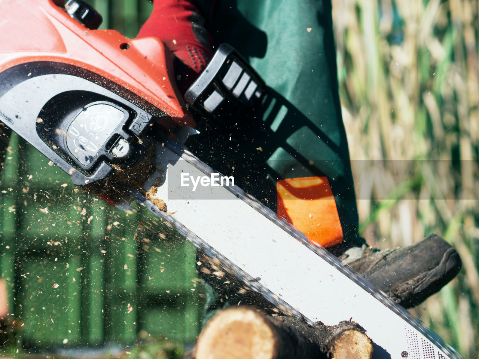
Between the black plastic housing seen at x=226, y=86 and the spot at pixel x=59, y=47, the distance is 20.0 cm.
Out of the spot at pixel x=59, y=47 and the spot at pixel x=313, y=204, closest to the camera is the spot at pixel x=59, y=47.
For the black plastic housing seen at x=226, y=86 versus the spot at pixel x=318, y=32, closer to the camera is the black plastic housing seen at x=226, y=86.
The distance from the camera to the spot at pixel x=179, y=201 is 47.6 cm.
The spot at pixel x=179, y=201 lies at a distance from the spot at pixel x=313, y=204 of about 20.3 cm.
